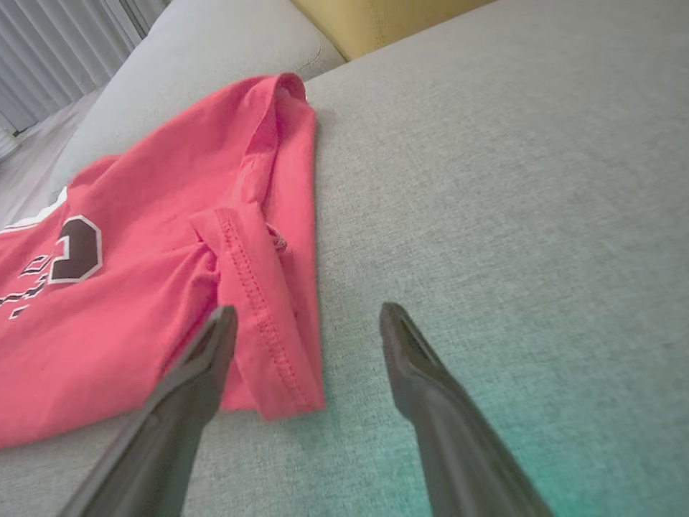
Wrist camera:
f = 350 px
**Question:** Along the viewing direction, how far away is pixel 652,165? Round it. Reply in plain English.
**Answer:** Pixel 652,165 sits about 6 inches away.

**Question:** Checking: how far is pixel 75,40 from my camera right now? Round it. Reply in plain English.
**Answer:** Looks like 111 inches.

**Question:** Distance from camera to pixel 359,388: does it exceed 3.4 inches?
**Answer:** yes

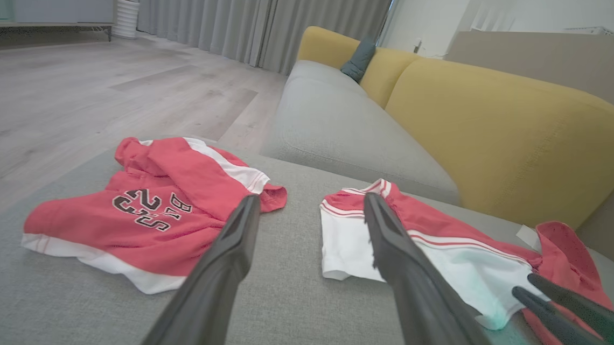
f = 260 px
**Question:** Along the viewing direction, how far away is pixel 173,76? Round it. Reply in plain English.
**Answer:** Pixel 173,76 sits about 80 inches away.

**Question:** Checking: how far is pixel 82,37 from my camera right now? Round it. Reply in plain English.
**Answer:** Looks like 90 inches.

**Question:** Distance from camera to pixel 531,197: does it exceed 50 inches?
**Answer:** no

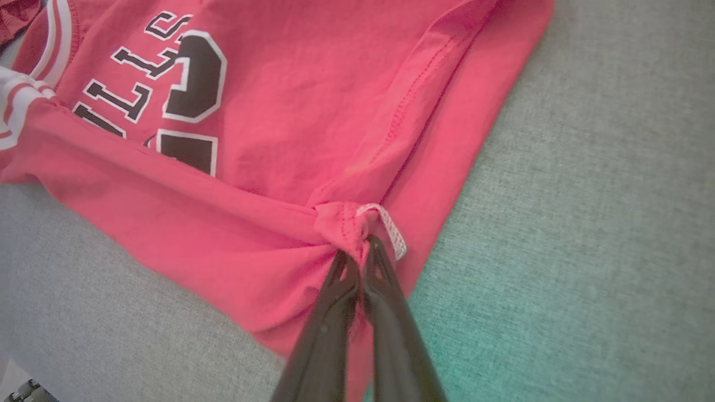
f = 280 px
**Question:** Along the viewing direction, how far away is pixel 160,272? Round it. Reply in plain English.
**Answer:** Pixel 160,272 sits about 6 inches away.

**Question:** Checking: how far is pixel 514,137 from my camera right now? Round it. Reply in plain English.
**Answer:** Looks like 5 inches.

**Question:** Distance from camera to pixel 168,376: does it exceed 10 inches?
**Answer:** no

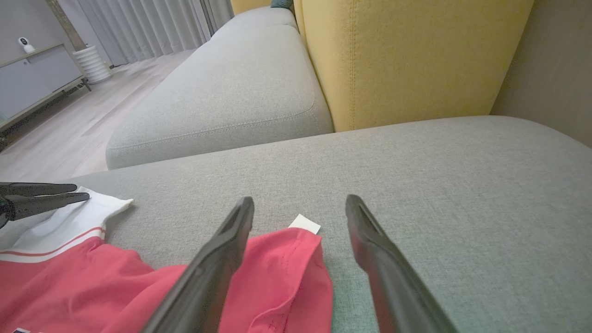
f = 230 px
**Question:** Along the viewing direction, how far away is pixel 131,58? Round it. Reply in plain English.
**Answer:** Pixel 131,58 sits about 125 inches away.

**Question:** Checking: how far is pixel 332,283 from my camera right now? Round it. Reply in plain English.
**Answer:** Looks like 7 inches.

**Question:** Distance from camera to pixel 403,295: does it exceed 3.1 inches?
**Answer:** no

